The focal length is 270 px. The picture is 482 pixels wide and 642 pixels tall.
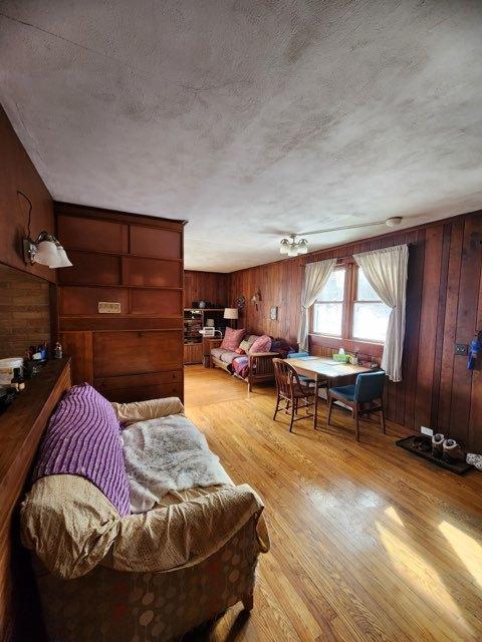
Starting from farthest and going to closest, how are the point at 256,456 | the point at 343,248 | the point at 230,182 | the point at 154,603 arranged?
the point at 343,248 > the point at 256,456 > the point at 230,182 > the point at 154,603

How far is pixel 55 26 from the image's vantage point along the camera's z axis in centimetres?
88

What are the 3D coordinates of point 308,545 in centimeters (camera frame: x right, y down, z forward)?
(43, 142, 168)

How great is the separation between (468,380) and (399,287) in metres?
1.17

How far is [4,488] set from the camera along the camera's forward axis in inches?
30.4

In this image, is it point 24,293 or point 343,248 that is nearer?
point 24,293

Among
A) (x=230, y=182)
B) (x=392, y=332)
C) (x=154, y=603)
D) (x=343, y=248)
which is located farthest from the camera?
(x=343, y=248)

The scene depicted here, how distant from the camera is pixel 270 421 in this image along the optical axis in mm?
3465

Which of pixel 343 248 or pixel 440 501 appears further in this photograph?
pixel 343 248

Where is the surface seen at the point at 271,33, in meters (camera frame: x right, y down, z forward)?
(0.10, -0.97, 0.90)

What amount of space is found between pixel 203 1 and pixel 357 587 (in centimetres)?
257

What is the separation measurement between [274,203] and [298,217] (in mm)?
480

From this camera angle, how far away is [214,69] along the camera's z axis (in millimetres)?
1038

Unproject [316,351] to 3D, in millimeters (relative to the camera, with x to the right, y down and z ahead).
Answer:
(1281, 517, 4500)

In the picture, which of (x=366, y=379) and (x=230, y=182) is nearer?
(x=230, y=182)

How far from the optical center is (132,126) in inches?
54.4

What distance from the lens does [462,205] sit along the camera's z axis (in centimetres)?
241

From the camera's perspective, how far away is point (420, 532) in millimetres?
1788

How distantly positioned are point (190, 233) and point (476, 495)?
3881 mm

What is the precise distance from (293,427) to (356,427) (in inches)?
28.9

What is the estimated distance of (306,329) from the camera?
4629 mm

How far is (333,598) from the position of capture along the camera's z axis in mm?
1372

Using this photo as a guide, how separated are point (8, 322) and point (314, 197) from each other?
2.75 m
